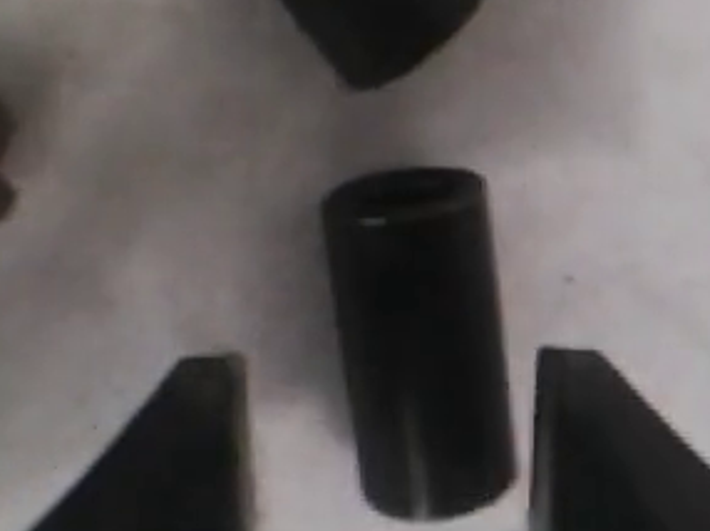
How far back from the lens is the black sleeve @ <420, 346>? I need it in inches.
5.0 in
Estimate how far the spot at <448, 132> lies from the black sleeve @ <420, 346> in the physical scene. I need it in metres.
0.030 m
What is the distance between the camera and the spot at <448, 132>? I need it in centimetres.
14.5 cm
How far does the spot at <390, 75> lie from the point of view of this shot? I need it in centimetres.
12.4 cm
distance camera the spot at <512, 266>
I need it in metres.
0.152 m
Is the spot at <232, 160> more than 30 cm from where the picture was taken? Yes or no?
no
